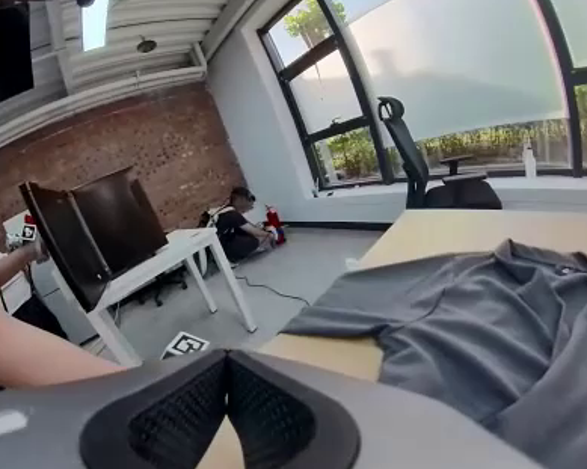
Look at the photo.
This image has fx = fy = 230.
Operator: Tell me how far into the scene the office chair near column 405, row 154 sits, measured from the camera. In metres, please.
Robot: 1.29
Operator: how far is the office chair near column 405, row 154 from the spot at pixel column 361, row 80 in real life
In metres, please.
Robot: 1.17
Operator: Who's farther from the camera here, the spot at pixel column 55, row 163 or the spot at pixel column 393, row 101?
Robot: spot at pixel column 55, row 163
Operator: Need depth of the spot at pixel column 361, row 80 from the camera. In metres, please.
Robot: 1.95
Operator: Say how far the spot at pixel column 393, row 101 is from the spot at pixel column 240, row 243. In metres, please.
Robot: 1.86
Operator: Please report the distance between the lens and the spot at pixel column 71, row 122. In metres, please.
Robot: 1.70
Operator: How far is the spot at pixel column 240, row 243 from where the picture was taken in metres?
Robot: 2.39
